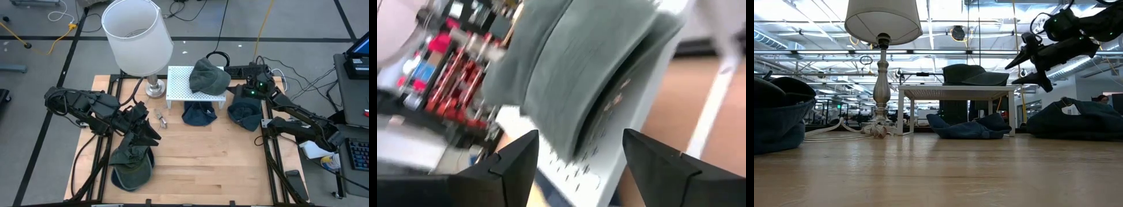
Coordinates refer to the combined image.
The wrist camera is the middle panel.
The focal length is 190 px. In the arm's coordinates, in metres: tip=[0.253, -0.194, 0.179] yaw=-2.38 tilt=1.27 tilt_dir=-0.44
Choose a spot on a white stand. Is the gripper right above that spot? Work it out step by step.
White stand: pixel (612, 148)
Spot straight below the gripper: (703, 198)
Error right in the picture ≈ -0.007 m
Error up in the picture ≈ 0.010 m
Picture right, in the arm's axes = (cos(yaw), sin(yaw)) = (cos(-2.38), sin(-2.38)) = (-0.724, -0.690)
Picture up, in the arm's axes = (-sin(yaw), cos(yaw)) = (0.690, -0.724)
Move = error right × picture right + error up × picture up = -0.007 × (-0.724, -0.690) + 0.010 × (0.690, -0.724) = (0.012, -0.002) m
New position = tip + move = (0.253, -0.194) + (0.012, -0.002) = (0.265, -0.196) m
Distance to move = √(0.012² + (-0.002)²) = 0.012 m
Lined up (within 0.02 m)? 0.012 < 0.02, so yes
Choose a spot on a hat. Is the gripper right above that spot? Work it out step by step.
Hat: pixel (585, 68)
Spot straight below the gripper: (703, 198)
Error right in the picture ≈ 0.011 m (as if seen from straight overhead; perspective puts the point's pixel left of the landing spot)
Error up in the picture ≈ 0.053 m
Picture right, in the arm's axes = (cos(yaw), sin(yaw)) = (cos(-2.38), sin(-2.38)) = (-0.724, -0.690)
Picture up, in the arm's axes = (-sin(yaw), cos(yaw)) = (0.690, -0.724)
Move = error right × picture right + error up × picture up = 0.011 × (-0.724, -0.690) + 0.053 × (0.690, -0.724) = (0.029, -0.046) m
New position = tip + move = (0.253, -0.194) + (0.029, -0.046) = (0.282, -0.240) m
Distance to move = √(0.029² + (-0.046)²) = 0.054 m
Lined up (within 0.02 m)? 0.054 ≥ 0.02, so no
